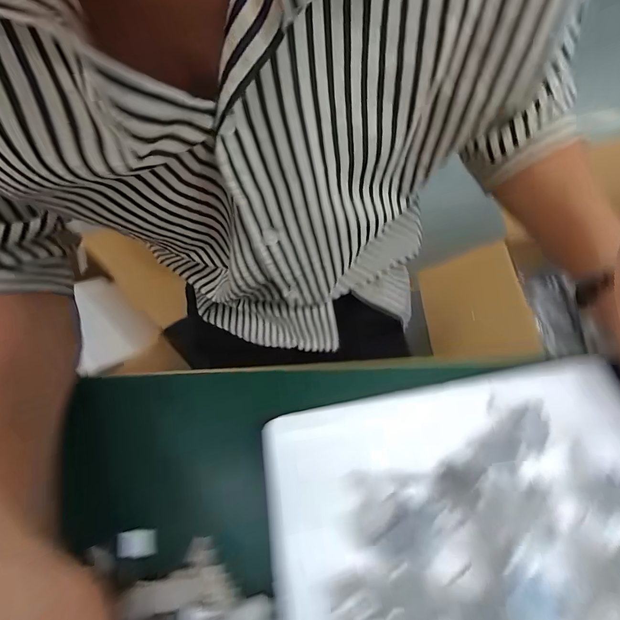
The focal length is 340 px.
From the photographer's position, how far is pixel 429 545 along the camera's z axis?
0.719 ft

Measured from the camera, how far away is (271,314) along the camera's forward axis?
42.4cm

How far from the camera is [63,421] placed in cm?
25.2

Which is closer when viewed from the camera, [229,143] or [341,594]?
[229,143]

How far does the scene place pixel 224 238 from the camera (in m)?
0.315

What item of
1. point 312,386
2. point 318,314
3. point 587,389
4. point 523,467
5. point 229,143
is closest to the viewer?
point 229,143

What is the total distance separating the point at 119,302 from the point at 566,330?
109.8 cm

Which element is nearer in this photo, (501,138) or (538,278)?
(501,138)

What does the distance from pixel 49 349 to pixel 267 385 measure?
0.324m

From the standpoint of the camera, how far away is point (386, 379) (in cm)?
60.4

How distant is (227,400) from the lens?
1.682 ft

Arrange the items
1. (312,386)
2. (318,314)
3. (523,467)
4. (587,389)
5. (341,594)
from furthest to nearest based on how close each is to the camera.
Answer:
(312,386)
(318,314)
(587,389)
(523,467)
(341,594)

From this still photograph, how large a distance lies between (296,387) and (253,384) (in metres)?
0.077

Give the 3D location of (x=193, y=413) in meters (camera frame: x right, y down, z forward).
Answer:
(-0.166, 0.149, 0.480)

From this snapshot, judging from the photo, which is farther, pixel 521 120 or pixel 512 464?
pixel 521 120

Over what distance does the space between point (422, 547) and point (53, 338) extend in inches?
12.68

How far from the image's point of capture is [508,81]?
234mm

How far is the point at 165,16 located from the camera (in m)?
0.146

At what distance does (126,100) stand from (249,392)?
45.4 cm

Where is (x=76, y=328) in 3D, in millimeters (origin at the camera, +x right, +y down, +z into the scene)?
(-213, 17, 305)

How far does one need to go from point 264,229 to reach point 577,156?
27.3 centimetres

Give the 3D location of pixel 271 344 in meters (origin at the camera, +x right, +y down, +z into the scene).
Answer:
(-0.053, 0.047, 0.458)

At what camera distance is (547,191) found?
29.7 cm
